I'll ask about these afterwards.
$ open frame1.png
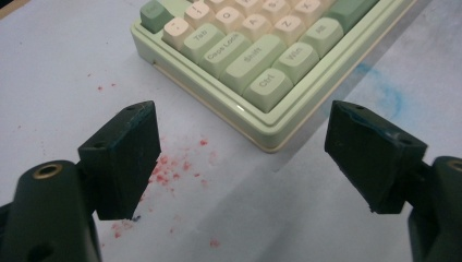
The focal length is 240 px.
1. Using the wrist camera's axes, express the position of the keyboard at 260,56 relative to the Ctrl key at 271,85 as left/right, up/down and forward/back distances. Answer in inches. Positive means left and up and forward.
(0.2, 0.7, 0.4)
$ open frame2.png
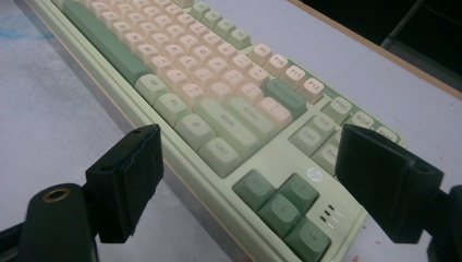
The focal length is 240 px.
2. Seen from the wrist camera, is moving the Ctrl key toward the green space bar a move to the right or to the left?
left
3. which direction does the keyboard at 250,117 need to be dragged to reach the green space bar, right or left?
left
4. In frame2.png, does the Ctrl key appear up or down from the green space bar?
down
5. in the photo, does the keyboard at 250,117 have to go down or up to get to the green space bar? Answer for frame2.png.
up
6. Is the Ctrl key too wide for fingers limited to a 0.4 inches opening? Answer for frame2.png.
yes
